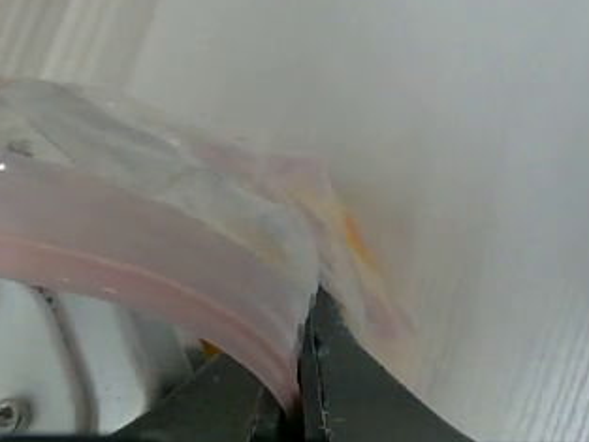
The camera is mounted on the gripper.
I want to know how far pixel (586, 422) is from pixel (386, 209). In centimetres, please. 12.9 centimetres
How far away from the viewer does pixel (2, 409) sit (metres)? 0.110 metres
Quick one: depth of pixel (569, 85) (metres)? 0.336 metres
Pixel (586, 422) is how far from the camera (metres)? 0.322 metres
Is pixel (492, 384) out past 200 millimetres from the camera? Yes
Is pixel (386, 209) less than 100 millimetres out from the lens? No
